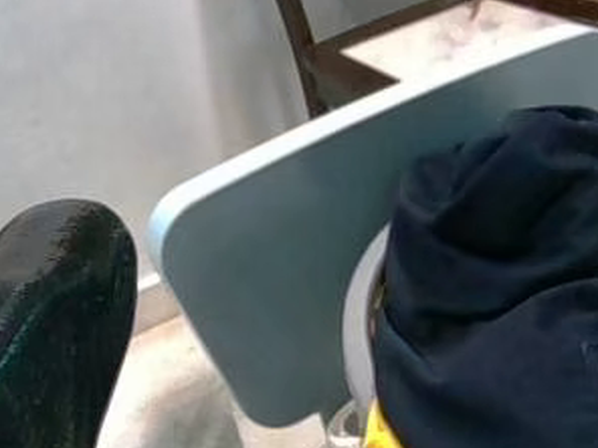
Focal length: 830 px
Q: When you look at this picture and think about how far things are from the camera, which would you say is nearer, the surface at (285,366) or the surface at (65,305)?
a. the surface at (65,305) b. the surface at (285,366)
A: a
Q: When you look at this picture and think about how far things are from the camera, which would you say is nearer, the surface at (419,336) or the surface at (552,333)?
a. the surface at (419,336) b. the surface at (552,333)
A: b
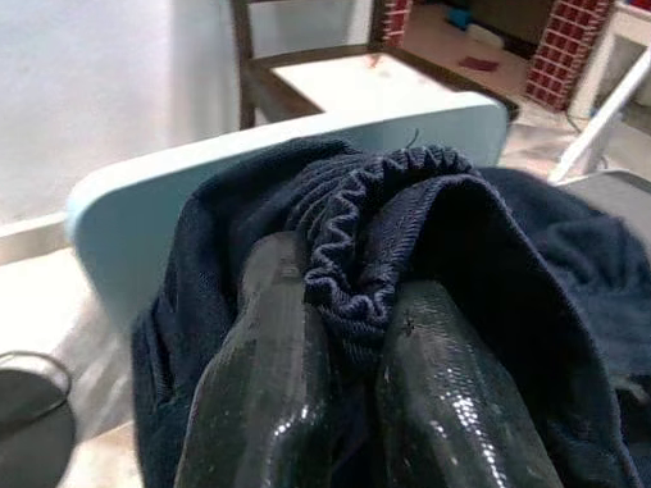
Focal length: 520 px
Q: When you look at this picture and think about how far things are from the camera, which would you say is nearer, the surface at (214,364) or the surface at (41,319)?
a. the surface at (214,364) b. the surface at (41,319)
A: a
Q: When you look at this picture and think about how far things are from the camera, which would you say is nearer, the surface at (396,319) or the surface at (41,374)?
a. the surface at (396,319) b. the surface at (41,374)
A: a
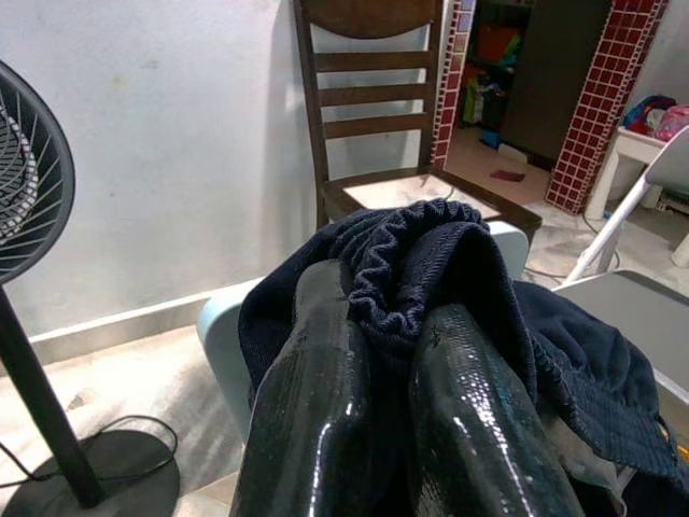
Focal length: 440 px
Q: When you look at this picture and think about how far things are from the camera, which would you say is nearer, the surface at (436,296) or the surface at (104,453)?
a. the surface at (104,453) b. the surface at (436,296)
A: b
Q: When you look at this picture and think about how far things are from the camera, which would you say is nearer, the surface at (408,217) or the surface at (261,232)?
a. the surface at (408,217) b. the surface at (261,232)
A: a
